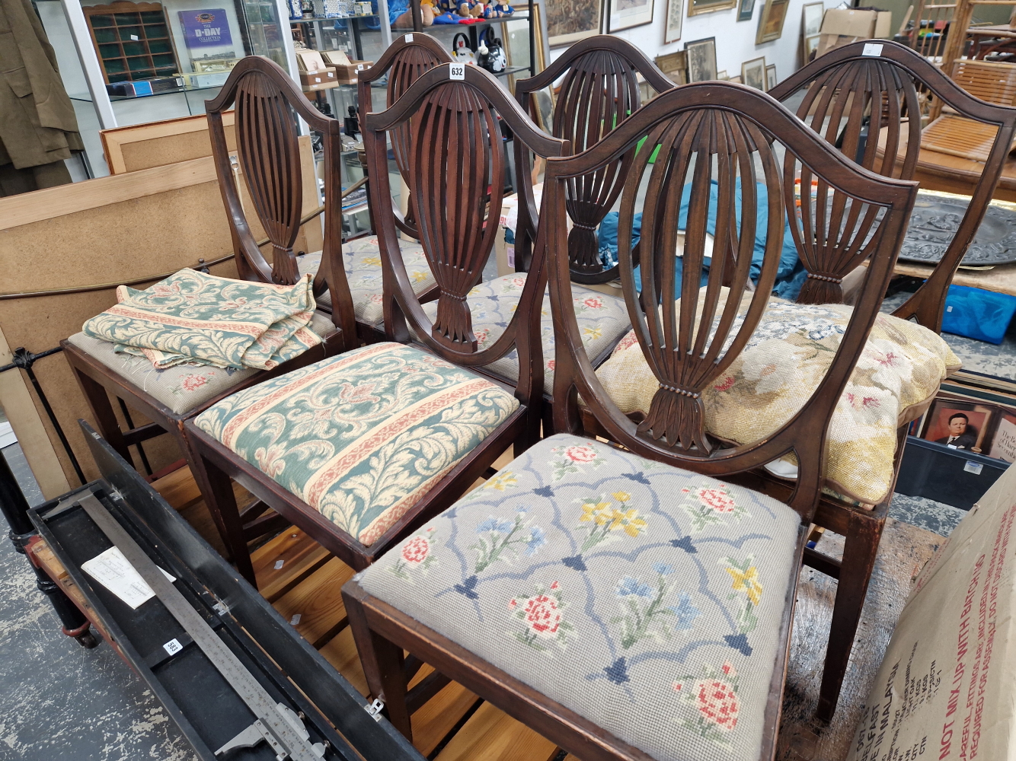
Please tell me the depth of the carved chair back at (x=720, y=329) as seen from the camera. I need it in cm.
103.0 centimeters
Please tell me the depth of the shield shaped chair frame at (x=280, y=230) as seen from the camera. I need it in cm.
164.8 centimeters
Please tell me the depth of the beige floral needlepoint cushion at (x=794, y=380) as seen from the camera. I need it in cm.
112.0 centimeters
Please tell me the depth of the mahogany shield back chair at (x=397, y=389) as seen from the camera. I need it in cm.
129.6 centimeters
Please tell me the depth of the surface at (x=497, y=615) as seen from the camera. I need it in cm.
93.1 centimeters
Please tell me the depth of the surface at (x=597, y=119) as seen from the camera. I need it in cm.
160.8 centimeters
